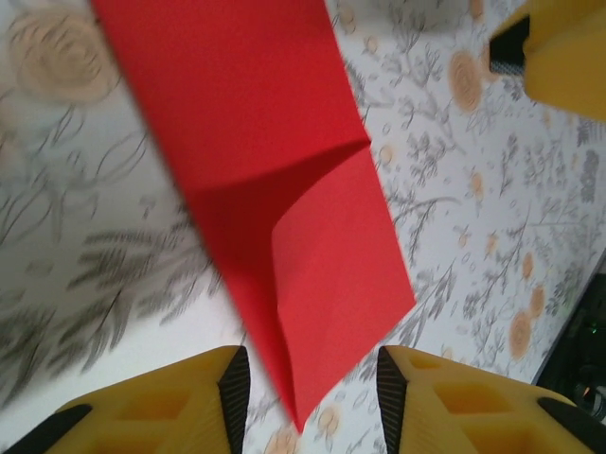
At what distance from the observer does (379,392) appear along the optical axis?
93mm

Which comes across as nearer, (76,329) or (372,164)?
(76,329)

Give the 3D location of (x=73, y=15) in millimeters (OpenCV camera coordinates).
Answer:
(-67, -61, 105)

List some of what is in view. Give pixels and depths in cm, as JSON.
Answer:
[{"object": "sheet", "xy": [283, 142], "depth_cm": 15.0}]

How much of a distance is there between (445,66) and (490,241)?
124 millimetres

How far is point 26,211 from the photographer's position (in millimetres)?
100

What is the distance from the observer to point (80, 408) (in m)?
0.062

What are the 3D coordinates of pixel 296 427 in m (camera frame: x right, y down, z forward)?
(-0.004, 0.086, 0.157)

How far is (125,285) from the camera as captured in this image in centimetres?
11.5

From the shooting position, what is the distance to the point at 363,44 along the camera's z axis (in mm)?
179

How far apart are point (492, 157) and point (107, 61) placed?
0.808ft

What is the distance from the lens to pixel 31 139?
0.328 feet

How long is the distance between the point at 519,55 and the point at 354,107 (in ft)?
0.230

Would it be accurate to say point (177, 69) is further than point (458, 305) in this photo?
No

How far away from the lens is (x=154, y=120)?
0.391 feet

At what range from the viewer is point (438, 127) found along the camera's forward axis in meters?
0.220

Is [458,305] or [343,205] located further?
[458,305]

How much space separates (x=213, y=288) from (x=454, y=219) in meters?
0.164
